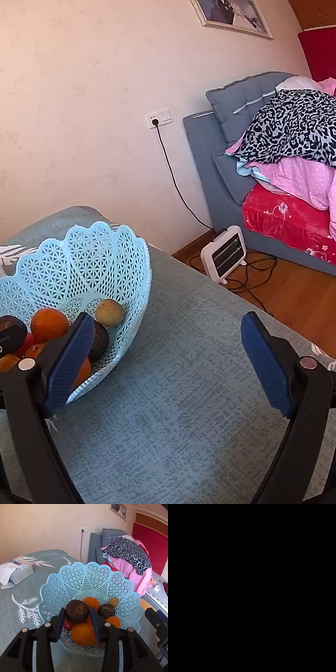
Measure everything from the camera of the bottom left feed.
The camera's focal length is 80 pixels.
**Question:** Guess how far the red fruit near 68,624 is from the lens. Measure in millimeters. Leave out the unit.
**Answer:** 119

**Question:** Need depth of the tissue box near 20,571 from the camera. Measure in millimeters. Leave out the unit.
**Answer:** 199

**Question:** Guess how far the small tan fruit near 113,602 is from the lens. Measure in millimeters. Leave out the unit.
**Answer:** 173

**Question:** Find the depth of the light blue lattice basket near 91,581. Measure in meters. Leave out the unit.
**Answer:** 0.226

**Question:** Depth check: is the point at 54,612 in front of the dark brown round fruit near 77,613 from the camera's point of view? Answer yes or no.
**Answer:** no

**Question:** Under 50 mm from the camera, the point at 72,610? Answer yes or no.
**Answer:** no

